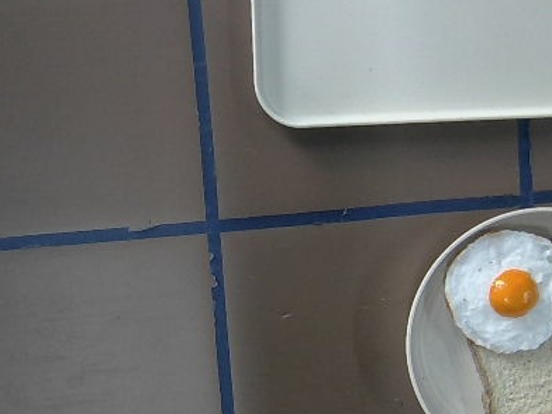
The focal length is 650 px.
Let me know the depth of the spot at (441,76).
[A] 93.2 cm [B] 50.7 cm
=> [B] 50.7 cm
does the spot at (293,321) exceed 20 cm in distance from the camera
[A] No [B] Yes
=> [B] Yes
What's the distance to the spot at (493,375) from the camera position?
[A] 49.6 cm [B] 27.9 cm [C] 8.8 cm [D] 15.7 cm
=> [A] 49.6 cm
